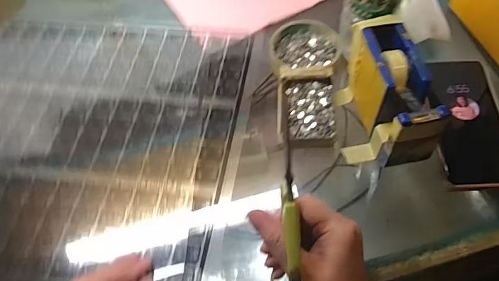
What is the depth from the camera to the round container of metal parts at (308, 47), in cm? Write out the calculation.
Edge pixels: (269, 47), (339, 47)
True size parallel to the image plane ≈ 8.5 cm
Size in pixels = 339 − 269 = 70 px
Focal length ≈ 400 px
Distance = focal length × true size ÷ size in pixels = 400 × 8.5 ÷ 70 = 48.6 cm
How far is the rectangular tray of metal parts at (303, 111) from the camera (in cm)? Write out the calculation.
Edge pixels: (307, 76), (306, 146)
True size parallel to the image plane ≈ 7.6 cm
Size in pixels = √((307 − 306)² + (146 − 76)²) = 70 px
Distance = focal length × true size ÷ size in pixels = 400 × 7.6 ÷ 70 = 43.4 cm
